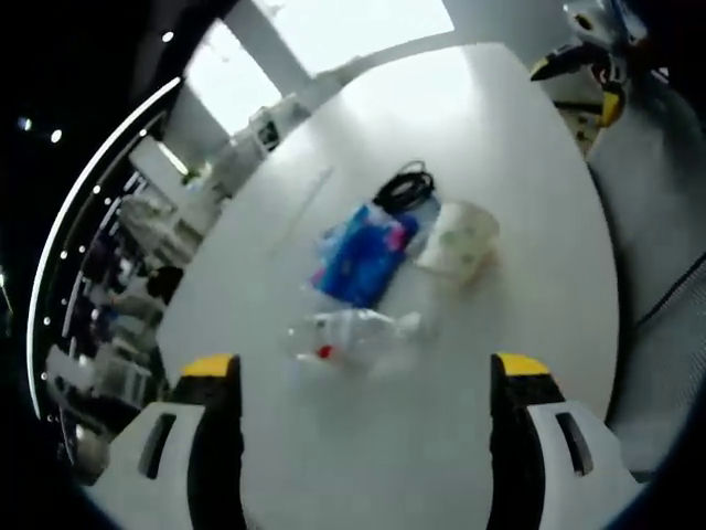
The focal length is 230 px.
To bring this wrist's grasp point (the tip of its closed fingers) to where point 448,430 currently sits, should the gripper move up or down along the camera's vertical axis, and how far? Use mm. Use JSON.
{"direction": "down", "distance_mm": 109}

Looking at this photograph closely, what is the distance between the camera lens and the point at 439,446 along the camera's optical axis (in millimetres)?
161

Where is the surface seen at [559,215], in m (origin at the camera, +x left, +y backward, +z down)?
(-0.255, -0.220, -0.057)

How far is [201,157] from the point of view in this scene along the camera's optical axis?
395.0 centimetres

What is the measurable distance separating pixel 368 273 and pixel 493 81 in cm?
75.2

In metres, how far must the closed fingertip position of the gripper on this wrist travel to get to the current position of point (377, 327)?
0.118

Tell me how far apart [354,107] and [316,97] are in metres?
0.706

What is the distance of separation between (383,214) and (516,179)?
8.49 inches

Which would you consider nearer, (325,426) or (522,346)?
(522,346)

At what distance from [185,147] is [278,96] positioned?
10.448ft

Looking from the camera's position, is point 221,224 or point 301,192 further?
point 221,224

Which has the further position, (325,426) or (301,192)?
(301,192)

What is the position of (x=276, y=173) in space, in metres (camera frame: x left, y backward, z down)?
(0.315, -0.776, -0.313)

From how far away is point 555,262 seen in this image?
0.653ft

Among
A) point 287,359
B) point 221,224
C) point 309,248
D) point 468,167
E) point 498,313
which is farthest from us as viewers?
point 221,224

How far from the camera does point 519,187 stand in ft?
0.904

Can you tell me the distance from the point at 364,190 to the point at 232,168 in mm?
1585

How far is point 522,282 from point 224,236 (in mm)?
811

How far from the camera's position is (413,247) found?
0.980 ft

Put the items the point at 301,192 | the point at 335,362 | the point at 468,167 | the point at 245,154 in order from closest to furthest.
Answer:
the point at 335,362, the point at 468,167, the point at 301,192, the point at 245,154

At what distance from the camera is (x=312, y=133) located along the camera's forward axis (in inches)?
34.57

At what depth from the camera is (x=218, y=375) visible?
77 millimetres

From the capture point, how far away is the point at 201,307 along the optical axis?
520 mm

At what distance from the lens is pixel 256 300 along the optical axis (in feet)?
1.347

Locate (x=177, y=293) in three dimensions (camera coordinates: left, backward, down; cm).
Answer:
(72.4, -69.9, 12.9)

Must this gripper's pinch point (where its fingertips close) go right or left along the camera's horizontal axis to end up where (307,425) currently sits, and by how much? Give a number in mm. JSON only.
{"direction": "left", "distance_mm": 65}

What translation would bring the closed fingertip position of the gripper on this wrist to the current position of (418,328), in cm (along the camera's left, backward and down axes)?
(-6.3, -11.7, 2.3)
